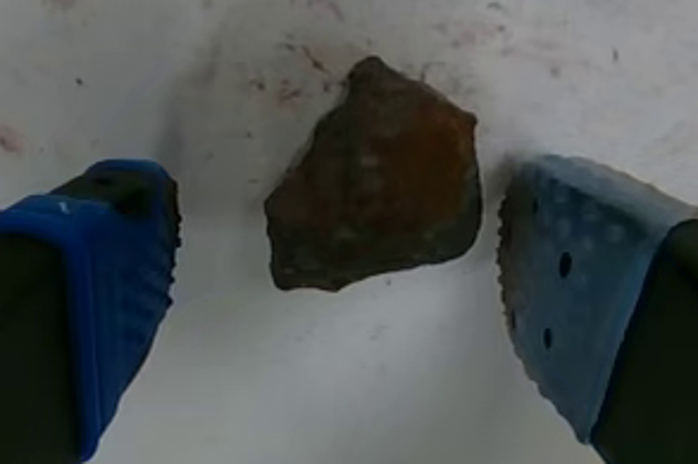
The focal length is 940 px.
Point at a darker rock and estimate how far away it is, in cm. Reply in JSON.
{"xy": [382, 193], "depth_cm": 10.3}
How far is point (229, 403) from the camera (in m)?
0.139
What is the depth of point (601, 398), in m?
0.111
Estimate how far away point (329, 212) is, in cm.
10.6
